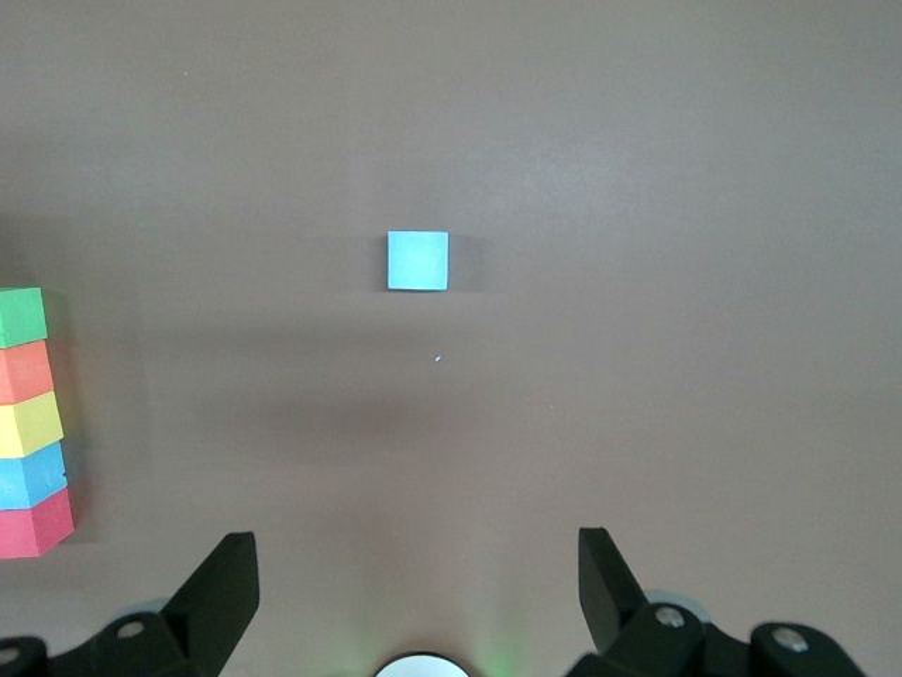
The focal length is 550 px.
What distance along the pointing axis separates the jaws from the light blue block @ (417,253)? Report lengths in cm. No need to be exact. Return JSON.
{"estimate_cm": 41}

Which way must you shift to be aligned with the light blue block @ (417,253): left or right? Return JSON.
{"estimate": "left"}

